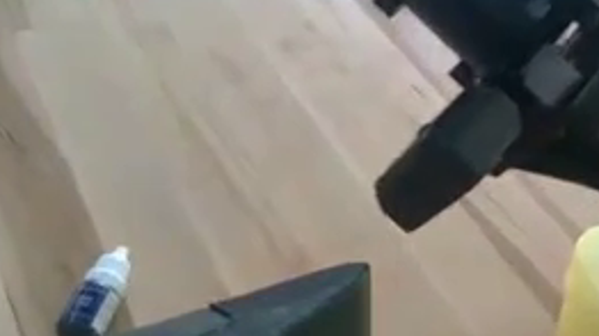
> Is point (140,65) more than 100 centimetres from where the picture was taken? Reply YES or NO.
NO
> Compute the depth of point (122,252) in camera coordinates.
approx. 36.5 centimetres
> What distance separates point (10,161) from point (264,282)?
approx. 15.3 centimetres
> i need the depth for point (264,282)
approx. 36.9 centimetres
